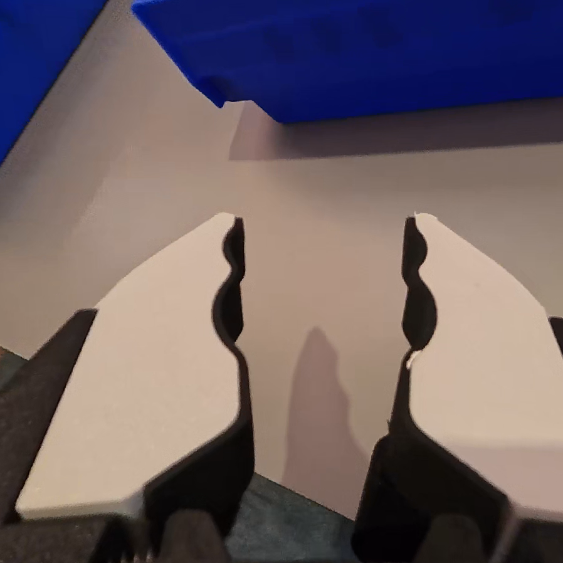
Tell me if the point at x=539, y=131 is beyond 500 mm from the camera.
Options: Yes | No
No
Which has the lower depth value, the point at x=323, y=246 or the point at x=481, y=454?
Options: the point at x=323, y=246 | the point at x=481, y=454
the point at x=481, y=454
Give me the depth of the point at x=463, y=104.
Options: 215 mm | 445 mm | 104 mm | 920 mm
215 mm
From the camera, how far is the point at x=456, y=474?
Options: 115 mm | 65 mm
65 mm
Depth estimate for the point at x=101, y=224, please.
Options: 331 mm | 174 mm
331 mm
Distance of the point at x=32, y=26 from the lens?
Options: 817 mm | 568 mm | 395 mm | 1175 mm
395 mm
Report the point-to-point distance between the point at x=32, y=26 and the point at x=463, y=104.
Options: 506 mm | 343 mm
343 mm
